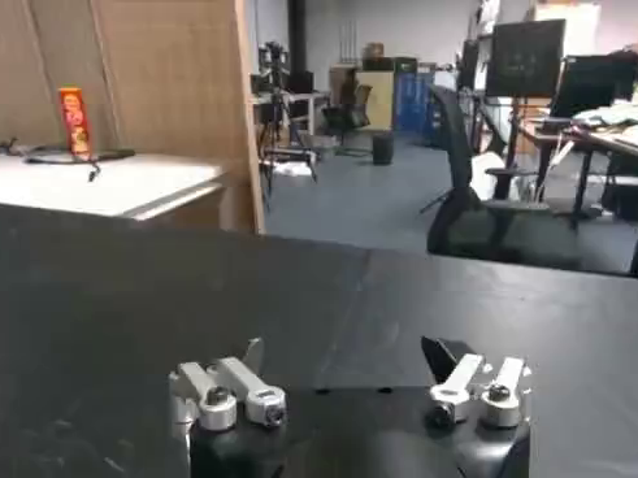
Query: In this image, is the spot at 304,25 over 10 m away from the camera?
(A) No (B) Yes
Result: (A)
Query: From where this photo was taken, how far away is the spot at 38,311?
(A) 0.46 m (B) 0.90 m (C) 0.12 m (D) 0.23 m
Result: (A)
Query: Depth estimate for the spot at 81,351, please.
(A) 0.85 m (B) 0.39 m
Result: (B)
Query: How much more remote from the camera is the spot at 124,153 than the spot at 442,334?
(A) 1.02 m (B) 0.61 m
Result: (A)
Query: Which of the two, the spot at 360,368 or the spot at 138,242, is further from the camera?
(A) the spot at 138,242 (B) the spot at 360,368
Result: (A)
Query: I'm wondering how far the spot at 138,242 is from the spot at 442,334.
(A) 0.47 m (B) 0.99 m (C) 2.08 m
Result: (A)
